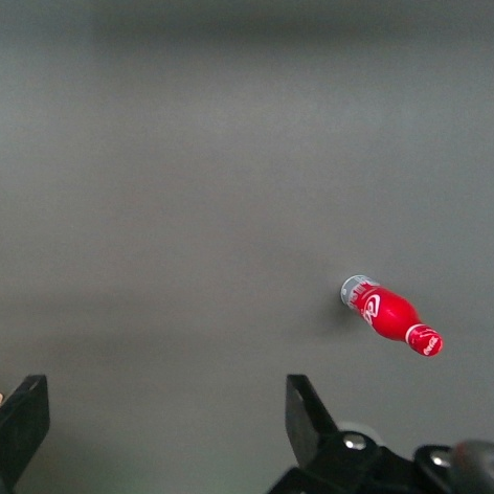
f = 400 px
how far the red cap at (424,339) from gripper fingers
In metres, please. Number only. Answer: 0.355
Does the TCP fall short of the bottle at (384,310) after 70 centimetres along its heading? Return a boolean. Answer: False
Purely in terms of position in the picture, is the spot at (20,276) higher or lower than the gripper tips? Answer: Higher
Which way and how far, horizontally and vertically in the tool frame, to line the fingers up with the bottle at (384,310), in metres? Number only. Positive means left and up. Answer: (-0.235, -0.063)
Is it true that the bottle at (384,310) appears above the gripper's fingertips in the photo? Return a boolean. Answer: True
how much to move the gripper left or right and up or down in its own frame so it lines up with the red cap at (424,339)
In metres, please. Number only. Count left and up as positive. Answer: (-0.247, -0.075)
